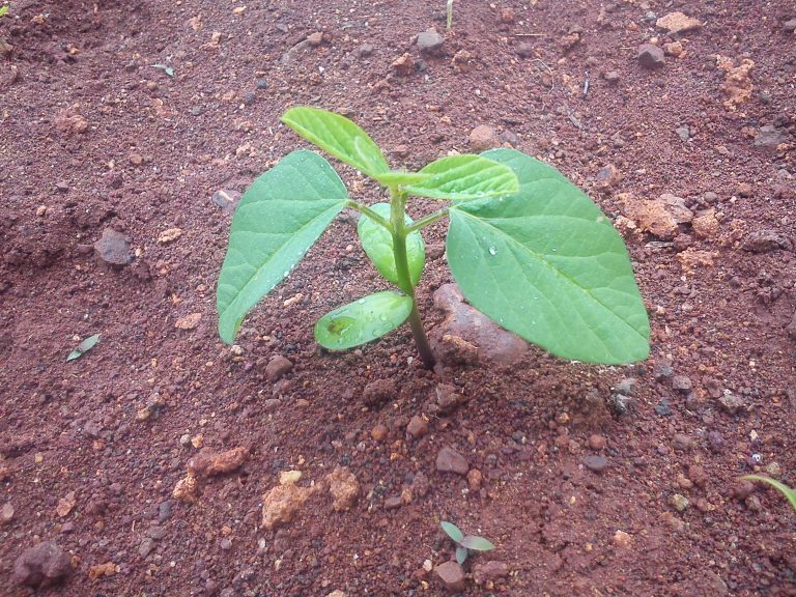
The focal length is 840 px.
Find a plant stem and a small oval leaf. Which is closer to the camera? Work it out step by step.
Plant stem: pixel (404, 272), depth: about 19.2 cm
Small oval leaf: pixel (464, 178), depth: about 17.1 cm
Comparison: 17.1 < 19.2
Answer: small oval leaf
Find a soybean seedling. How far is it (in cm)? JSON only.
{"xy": [487, 247], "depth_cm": 18.2}
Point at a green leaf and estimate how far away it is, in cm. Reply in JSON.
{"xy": [548, 267], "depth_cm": 18.0}
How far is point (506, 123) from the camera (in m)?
0.284
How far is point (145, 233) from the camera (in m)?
0.265
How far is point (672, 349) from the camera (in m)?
0.221
